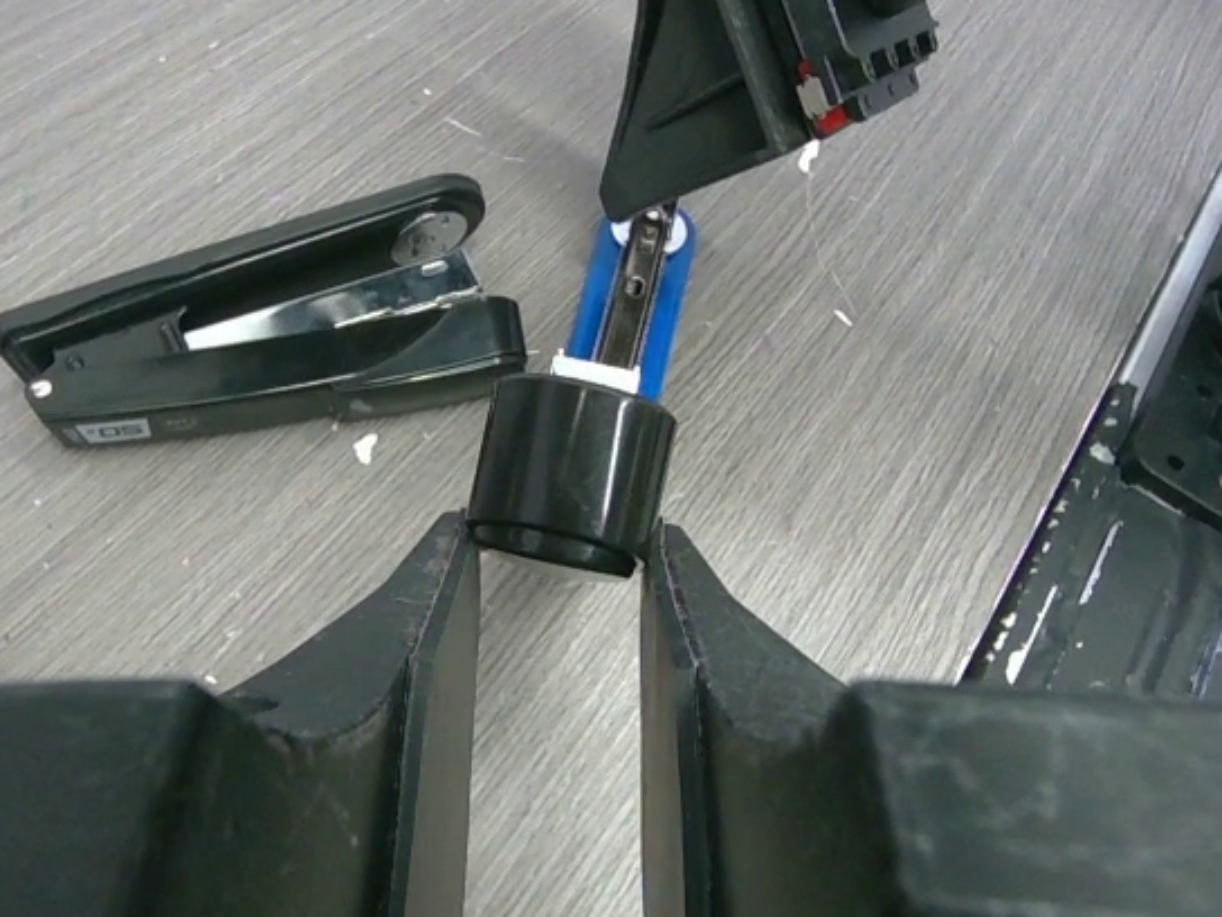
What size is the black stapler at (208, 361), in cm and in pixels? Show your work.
Real size ≈ 13.6 cm
Endpoints: (36, 413), (477, 281)
Apparent size = √((477 − 36)² + (413 − 281)²) = 460 px
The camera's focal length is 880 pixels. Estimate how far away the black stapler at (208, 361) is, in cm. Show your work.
Depth = focal length × real size ÷ apparent size = 880 × 13.6 ÷ 460 = 26.0 cm
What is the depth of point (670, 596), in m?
0.11
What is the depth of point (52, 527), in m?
0.26
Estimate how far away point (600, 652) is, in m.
0.09
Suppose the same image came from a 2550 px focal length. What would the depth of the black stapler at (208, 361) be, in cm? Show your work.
Depth = focal length × real size ÷ apparent size = 2550 × 13.6 ÷ 460 = 75.4 cm
